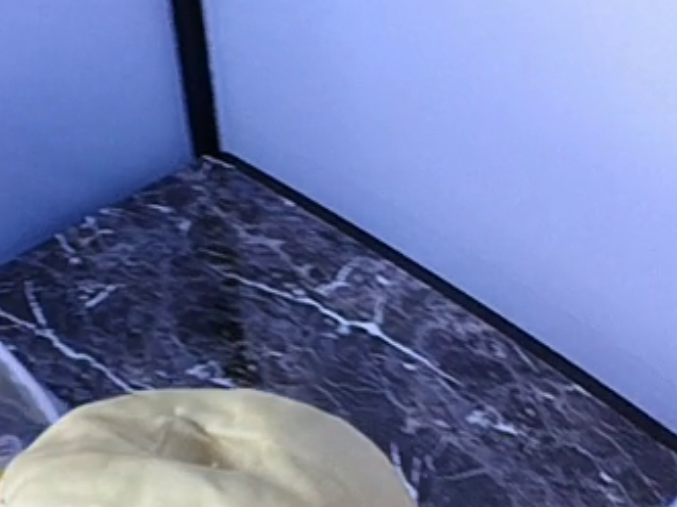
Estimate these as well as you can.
1. Next: the surface at 95,103 or the surface at 291,420, which is closer to the camera?
surface at 291,420
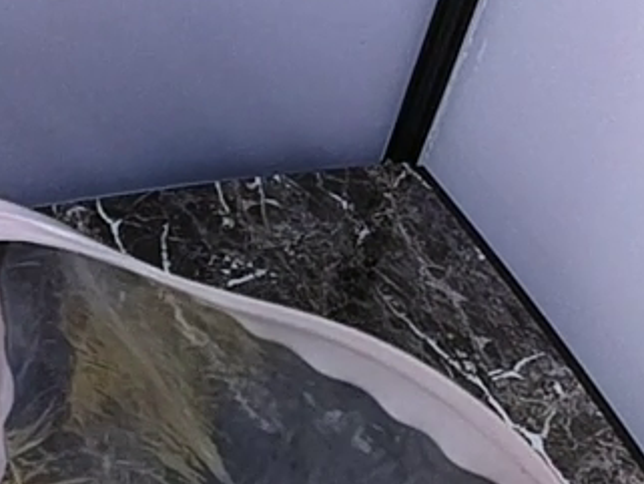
2. Next: the surface at 436,33 or the surface at 638,322, which is closer to the camera?
surface at 638,322
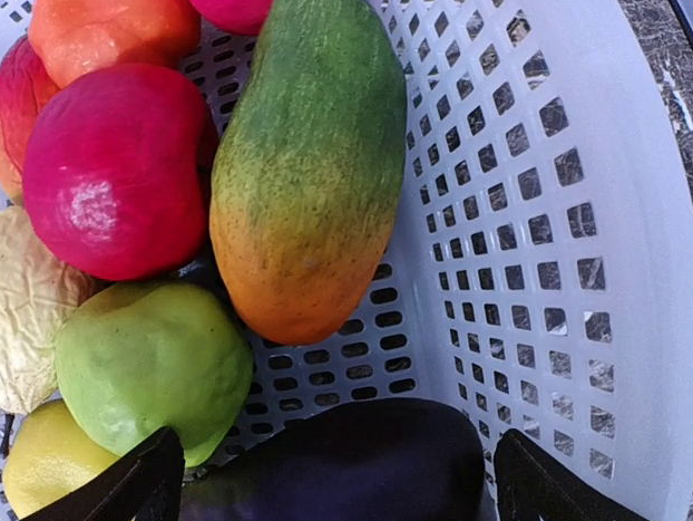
3. Next: the surface at 342,343 or the surface at 103,407, which is closer to the camera?
surface at 103,407
